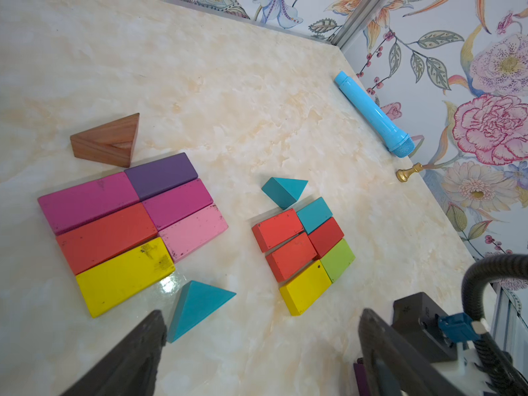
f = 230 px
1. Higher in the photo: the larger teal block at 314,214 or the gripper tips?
The larger teal block at 314,214.
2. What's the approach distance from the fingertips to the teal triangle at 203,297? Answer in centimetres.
Approx. 6.1 cm.
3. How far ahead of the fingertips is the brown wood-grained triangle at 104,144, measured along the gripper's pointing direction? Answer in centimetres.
Approx. 12.2 cm.
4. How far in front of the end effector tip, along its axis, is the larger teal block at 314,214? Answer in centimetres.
Approx. 19.6 cm.
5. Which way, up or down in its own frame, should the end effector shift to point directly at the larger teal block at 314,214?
Down.
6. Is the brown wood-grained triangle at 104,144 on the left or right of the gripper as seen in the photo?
Left.
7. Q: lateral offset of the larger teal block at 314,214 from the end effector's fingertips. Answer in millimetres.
Right by 68 mm.
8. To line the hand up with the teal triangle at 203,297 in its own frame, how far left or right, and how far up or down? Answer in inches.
Left by 1.9 in; down by 2.3 in.
